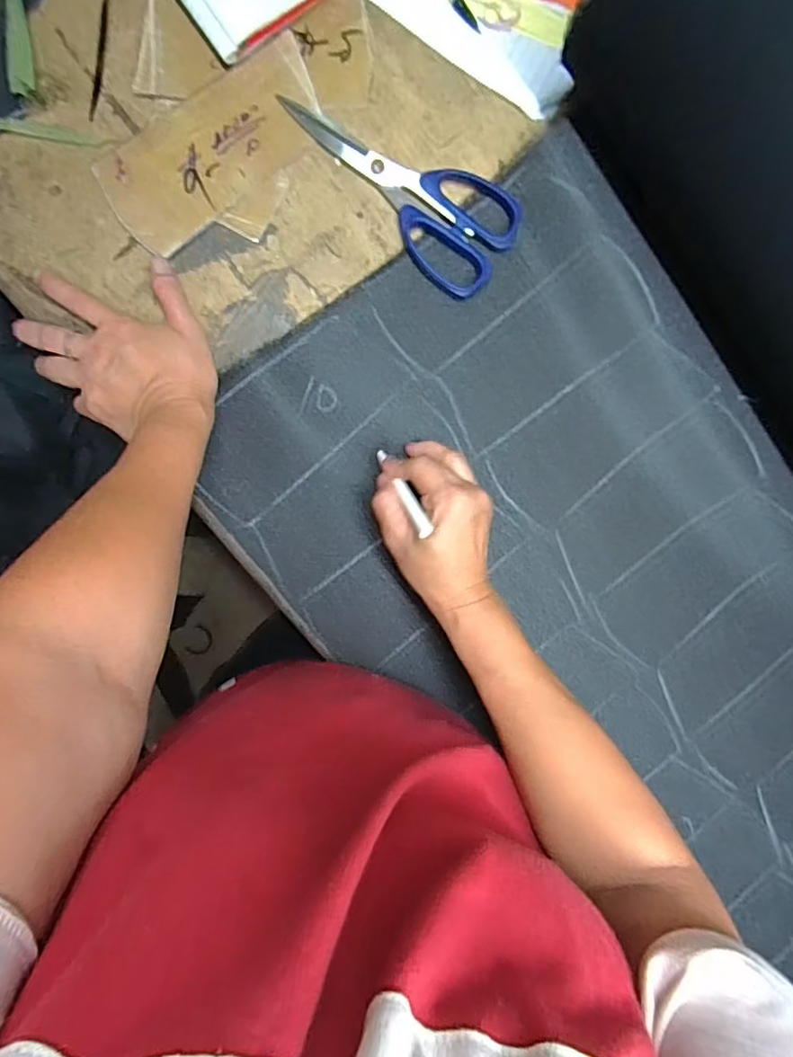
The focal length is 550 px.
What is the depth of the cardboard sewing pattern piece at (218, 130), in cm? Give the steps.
Edges: (119, 222), (313, 87)
True size ≈ 16.4 cm
Size in pixels = √((313 - 119)² + (222 - 87)²) = 236 px
Distance from the camera = focal length × true size / size in pixels = 550 × 16.4 / 236 = 38.2 cm
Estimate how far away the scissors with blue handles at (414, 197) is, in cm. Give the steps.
Edges: (278, 97), (507, 250)
True size ≈ 19.9 cm
Size in pixels = √((507 - 278)² + (250 - 97)²) = 275 px
Distance from the camera = focal length × true size / size in pixels = 550 × 19.9 / 275 = 39.8 cm
